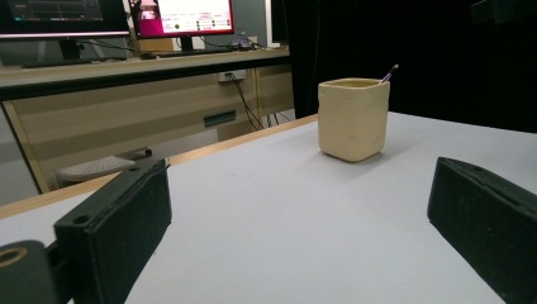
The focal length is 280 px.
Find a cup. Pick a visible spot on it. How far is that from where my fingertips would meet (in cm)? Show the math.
Where the fingertips would meet: pixel (292, 170), depth ≈ 11.4 cm
Cup: pixel (352, 98), depth ≈ 36.5 cm
Forward = object depth − fingertip depth = 36.5 − 11.4 = 25.1 cm
Right of the fingertips ≈ 10.2 cm
Down from the fingertips ≈ -7.9 cm
Distance = √(forward² + right² + down²) = √(25.1² + 10.2² + (-7.9)²) = 28.2 cm
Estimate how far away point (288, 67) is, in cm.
180.4
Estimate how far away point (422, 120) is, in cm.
57.3
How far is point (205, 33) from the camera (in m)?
1.75
